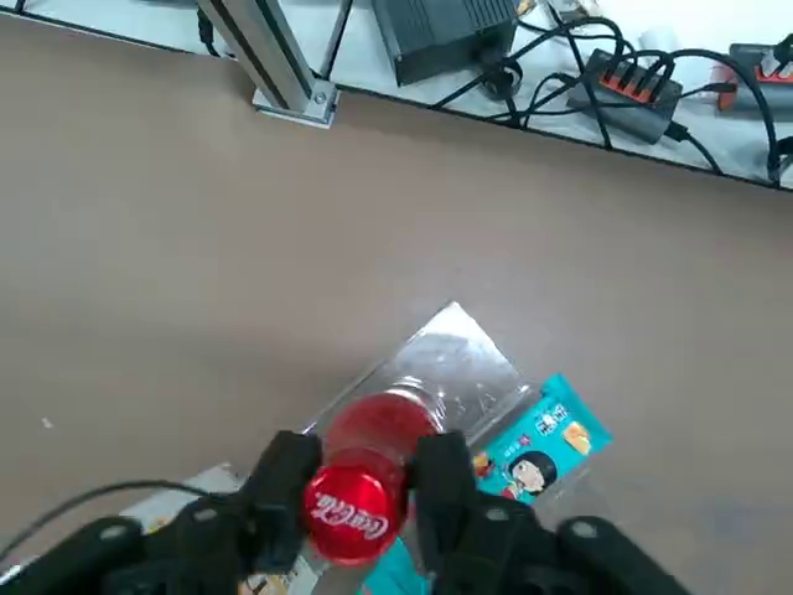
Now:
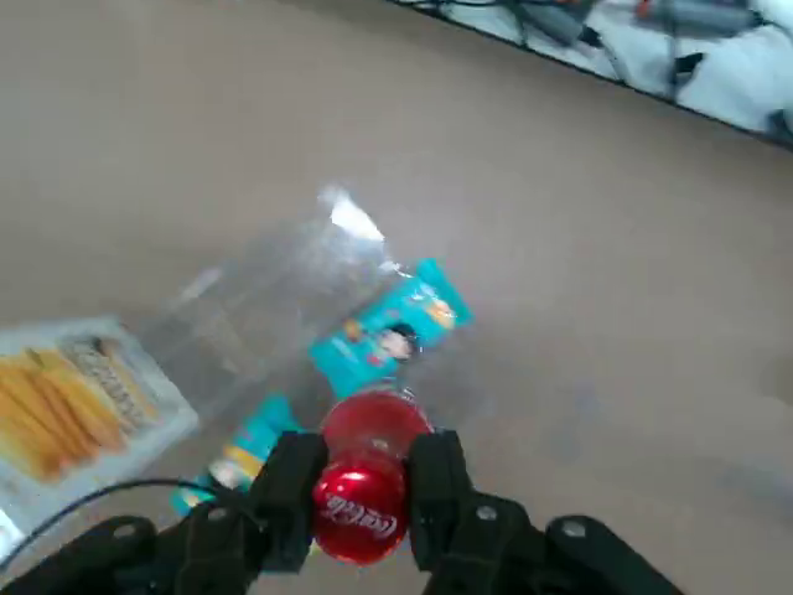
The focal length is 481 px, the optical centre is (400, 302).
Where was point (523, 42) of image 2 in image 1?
[607, 143]
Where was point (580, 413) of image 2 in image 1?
[728, 536]
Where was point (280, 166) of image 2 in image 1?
[370, 282]
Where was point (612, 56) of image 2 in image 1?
[702, 147]
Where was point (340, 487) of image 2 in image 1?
moved
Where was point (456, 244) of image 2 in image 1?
[560, 350]
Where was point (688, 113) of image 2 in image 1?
[790, 194]
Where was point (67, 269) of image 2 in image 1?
[157, 400]
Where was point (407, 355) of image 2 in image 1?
[540, 487]
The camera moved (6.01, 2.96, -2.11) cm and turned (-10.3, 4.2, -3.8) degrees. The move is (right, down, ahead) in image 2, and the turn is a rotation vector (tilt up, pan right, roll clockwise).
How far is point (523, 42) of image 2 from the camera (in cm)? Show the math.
Match in image 1: (607, 143)
Lens distortion: small
Without the rotation = (607, 143) rotated by (10.3, -4.2, 3.8) degrees = (594, 61)
Shift in x = 594 - 523 = 71 px
Pixels from centre = 594 - 400 = 194 px
Depth = (focal length · move right - pixels from centre · move ahead) / shift = (481 · 6.01 - 194 · (-2.11)) / 71 = (2890.81 - (-409.34)) / 71 = 3300.15 / 71 = 46.5 cm
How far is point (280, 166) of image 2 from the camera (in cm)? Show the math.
Match in image 1: (370, 282)
Lens distortion: small
Without the rotation = (370, 282) rotated by (10.3, -4.2, 3.8) degrees = (338, 190)
Shift in x = 338 - 280 = 58 px
Pixels from centre = 338 - 400 = -62 px
Depth = (focal length · move right - pixels from centre · move ahead) / shift = (481 · 6.01 - (-62) · (-2.11)) / 58 = (2890.81 - 130.82) / 58 = 2759.99 / 58 = 47.6 cm
